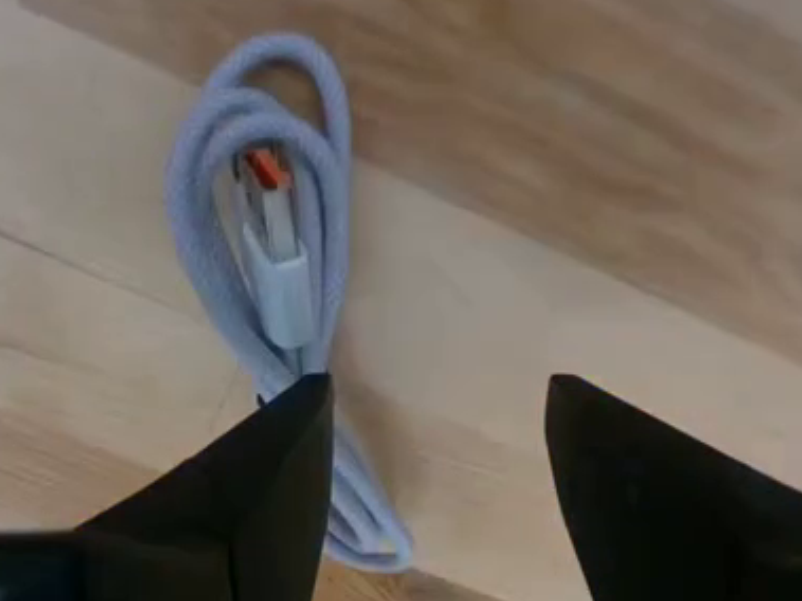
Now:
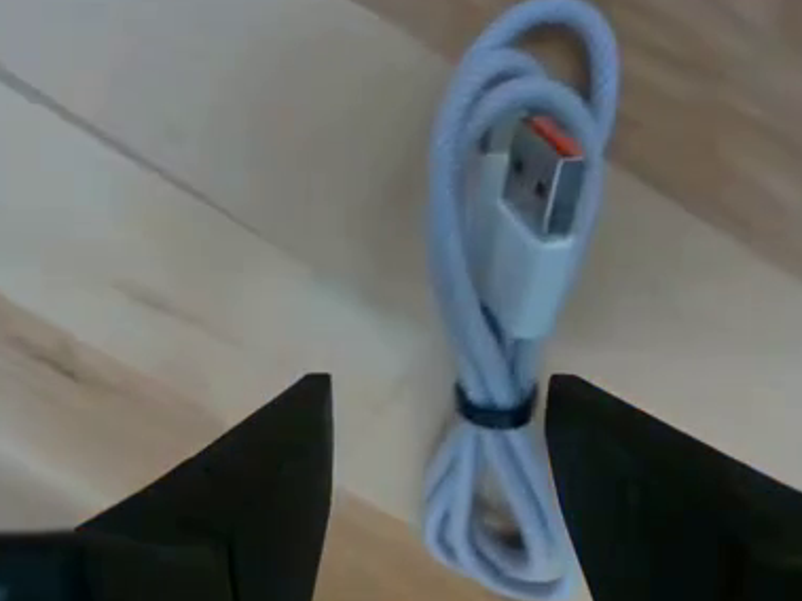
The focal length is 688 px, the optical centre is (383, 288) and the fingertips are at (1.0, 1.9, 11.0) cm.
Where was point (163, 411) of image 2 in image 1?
[29, 441]
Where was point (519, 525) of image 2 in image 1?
[335, 503]
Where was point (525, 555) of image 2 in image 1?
[352, 531]
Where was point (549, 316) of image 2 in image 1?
[310, 324]
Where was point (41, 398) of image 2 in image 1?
out of view
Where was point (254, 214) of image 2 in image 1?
[68, 249]
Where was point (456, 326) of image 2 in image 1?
[232, 343]
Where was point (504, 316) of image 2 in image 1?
[268, 329]
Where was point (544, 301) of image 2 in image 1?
[297, 313]
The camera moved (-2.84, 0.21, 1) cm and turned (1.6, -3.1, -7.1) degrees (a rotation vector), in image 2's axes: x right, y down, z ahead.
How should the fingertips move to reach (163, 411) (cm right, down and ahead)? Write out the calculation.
Match in image 1: (29, 441)
Lens distortion: small
Without the rotation = (29, 441) rotated by (-1.6, 3.1, 7.1) degrees = (56, 415)
Shift in x = 56 − 163 = -107 px
Pixels from centre = 56 − 383 = -327 px
Depth = (focal length × move right − pixels from centre × move ahead) ÷ shift = (688 × (-2.84) − (-327) × 1) ÷ (-107) = (-1953.92 − (-327)) ÷ (-107) = -1626.92 ÷ (-107) = 15.2 cm
Right of the camera = (x − centre x) × depth ÷ focal length = (163 − 383) × 15.2 ÷ 688 = -4.9 cm
Down from the camera = (y − centre y) × depth ÷ focal length = (411 − 288) × 15.2 ÷ 688 = 2.7 cm
Offset = (right, down, depth) − fingertips = (-4.9, 2.7, 15.2) − (1.0, 1.9, 11.0) = (-5.9, 0.8, 4.2) cm
Between the fingers? no
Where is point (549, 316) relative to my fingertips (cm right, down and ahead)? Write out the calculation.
Match in image 1: (310, 324)
Lens distortion: small
Without the rotation = (310, 324) rotated by (-1.6, 3.1, 7.1) degrees = (342, 336)
Shift in x = 342 − 549 = -207 px
Pixels from centre = 342 − 383 = -41 px
Depth = (focal length × move right − pixels from centre × move ahead) ÷ shift = (688 × (-2.84) − (-41) × 1) ÷ (-207) = (-1953.92 − (-41)) ÷ (-207) = -1912.92 ÷ (-207) = 9.2 cm
Right of the camera = (x − centre x) × depth ÷ focal length = (549 − 383) × 9.2 ÷ 688 = 2.2 cm
Down from the camera = (y − centre y) × depth ÷ focal length = (316 − 288) × 9.2 ÷ 688 = 0.4 cm
Offset = (right, down, depth) − fingertips = (2.2, 0.4, 9.2) − (1.0, 1.9, 11.0) = (1.2, -1.5, -1.8) cm
Between the fingers? no
